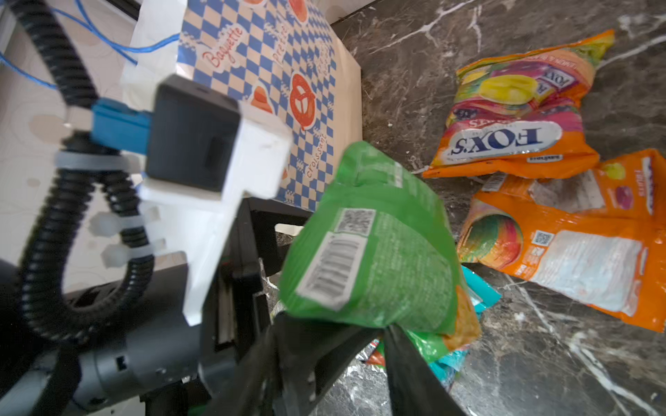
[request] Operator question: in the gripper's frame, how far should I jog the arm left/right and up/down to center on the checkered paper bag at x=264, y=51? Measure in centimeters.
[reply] left: 6.2 cm and up: 11.1 cm
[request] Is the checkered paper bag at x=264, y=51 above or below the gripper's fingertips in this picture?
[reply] above
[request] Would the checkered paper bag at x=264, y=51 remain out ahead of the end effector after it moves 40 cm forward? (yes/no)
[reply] no
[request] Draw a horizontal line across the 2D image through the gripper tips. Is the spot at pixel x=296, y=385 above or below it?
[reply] below
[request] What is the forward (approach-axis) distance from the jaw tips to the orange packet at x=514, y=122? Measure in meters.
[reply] 0.171 m
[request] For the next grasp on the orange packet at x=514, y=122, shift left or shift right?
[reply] right
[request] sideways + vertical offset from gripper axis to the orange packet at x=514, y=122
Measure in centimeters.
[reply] right: 17.3 cm and up: 5.6 cm
